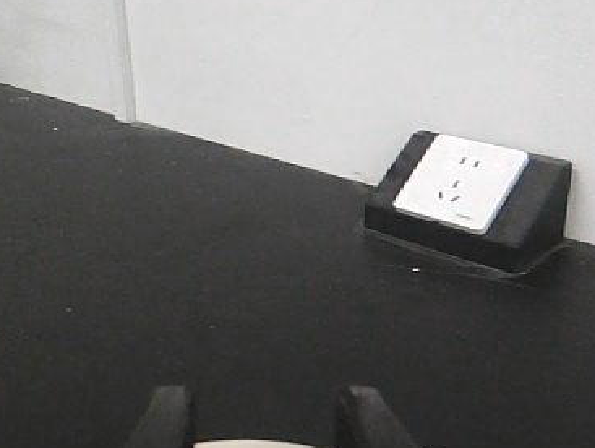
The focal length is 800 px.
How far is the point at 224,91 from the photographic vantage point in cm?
90.6

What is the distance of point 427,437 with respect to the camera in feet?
1.501

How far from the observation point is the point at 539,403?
1.587 feet

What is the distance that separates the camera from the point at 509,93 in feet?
2.237

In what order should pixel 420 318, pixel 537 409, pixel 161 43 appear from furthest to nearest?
1. pixel 161 43
2. pixel 420 318
3. pixel 537 409

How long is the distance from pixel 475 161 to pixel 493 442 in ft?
0.963

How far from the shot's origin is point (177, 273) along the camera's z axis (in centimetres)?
64.2

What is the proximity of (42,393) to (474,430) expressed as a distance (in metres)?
0.267

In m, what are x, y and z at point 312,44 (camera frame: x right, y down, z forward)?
(0.014, -0.178, 0.801)

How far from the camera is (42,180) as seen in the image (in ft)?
2.737

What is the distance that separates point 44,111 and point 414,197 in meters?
0.589

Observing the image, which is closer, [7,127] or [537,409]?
[537,409]

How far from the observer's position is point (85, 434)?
462 millimetres

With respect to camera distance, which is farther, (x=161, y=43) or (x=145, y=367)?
(x=161, y=43)

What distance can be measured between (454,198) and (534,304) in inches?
4.72

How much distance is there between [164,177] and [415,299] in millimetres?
346

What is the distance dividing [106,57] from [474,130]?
522mm

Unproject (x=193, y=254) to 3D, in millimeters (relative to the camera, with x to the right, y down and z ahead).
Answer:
(-88, 26, 675)

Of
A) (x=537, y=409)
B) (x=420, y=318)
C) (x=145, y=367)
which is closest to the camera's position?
(x=537, y=409)

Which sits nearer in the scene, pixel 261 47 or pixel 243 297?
pixel 243 297

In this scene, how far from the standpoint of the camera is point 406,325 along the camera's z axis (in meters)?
0.567

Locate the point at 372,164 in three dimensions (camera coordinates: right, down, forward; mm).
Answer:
(75, -59, 804)

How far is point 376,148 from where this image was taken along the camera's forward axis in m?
0.793
